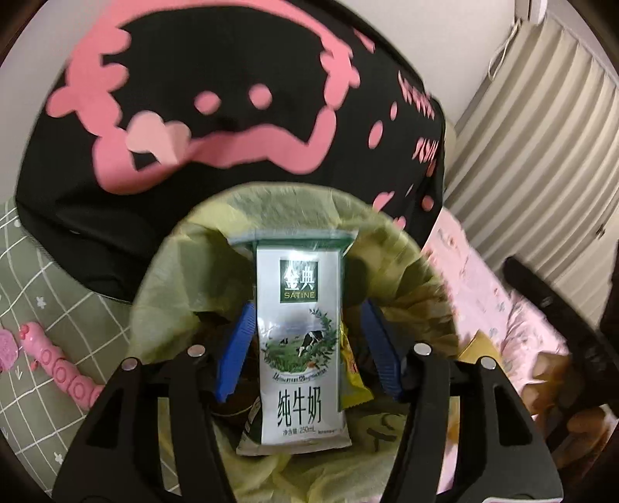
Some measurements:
**Question:** The spot at pixel 212,187 and the spot at pixel 410,201: which one is nearer to the camera?
**Answer:** The spot at pixel 212,187

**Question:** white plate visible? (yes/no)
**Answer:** No

**Question:** distance from camera to the yellow-green trash bag at 174,279?
**Answer:** 11.6 cm

**Question:** I'd like the distance from the camera to the spot at pixel 158,103.
**Answer:** 13.5 cm

